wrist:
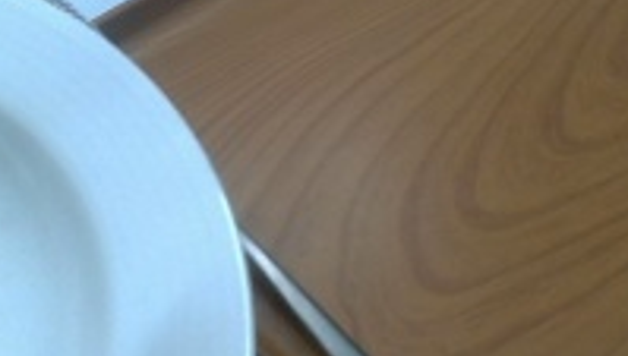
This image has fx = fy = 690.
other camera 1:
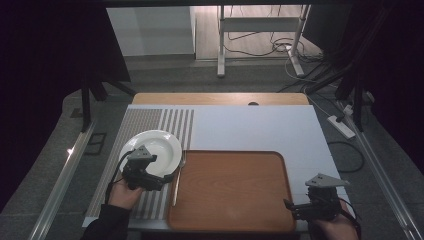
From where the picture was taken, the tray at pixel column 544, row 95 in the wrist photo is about 24.3 cm away.
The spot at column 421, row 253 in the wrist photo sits 20.0 cm from the camera.
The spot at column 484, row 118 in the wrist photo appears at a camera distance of 23.2 cm.
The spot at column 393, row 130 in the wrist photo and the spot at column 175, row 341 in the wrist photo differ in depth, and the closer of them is the spot at column 175, row 341 in the wrist photo.
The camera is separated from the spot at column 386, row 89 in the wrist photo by 23.2 cm.
